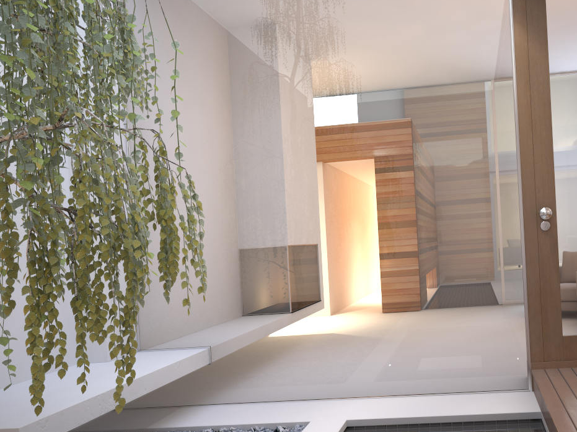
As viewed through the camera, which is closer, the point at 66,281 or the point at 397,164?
the point at 397,164

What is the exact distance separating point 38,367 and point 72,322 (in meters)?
2.28

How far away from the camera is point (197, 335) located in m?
3.71

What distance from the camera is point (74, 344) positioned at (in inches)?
142

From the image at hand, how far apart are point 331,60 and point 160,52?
3.83 feet

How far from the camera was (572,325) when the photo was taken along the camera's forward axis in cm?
288

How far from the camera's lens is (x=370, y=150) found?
11.0ft

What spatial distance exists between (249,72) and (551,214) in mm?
2178

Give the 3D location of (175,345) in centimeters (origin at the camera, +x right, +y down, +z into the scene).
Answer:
(-71, 87, 376)

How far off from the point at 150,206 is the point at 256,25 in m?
1.38

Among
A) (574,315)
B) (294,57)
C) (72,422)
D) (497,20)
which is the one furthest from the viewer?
(294,57)

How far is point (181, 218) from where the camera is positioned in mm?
1625

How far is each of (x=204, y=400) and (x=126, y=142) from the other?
181cm

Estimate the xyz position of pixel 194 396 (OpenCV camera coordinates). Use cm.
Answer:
(-58, 121, 370)

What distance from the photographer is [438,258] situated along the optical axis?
10.4 ft

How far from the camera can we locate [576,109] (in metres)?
2.93

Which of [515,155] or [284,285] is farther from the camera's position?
[284,285]

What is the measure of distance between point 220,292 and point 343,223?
0.94 metres

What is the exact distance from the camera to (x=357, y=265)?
3.36 metres

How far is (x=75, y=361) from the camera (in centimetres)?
361

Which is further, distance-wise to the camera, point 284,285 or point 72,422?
point 284,285

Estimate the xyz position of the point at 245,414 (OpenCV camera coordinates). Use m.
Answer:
(-0.23, 1.23, 3.33)

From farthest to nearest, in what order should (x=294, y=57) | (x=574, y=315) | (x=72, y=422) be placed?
(x=294, y=57), (x=574, y=315), (x=72, y=422)
